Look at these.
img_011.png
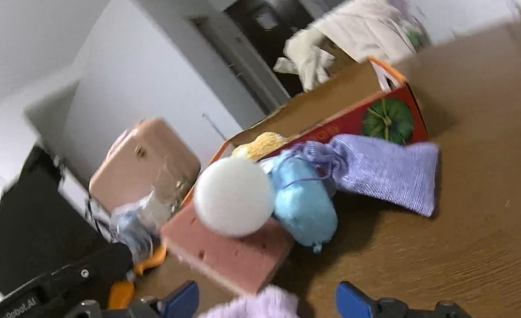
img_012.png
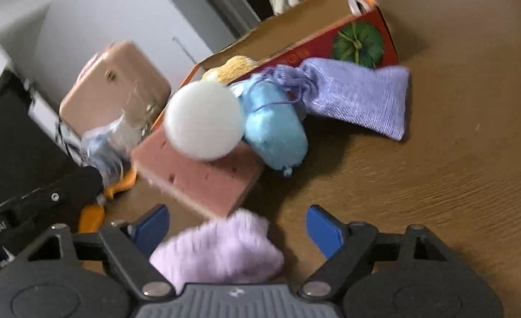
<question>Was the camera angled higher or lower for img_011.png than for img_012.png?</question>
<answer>Higher</answer>
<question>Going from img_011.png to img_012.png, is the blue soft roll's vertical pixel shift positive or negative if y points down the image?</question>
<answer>Negative</answer>
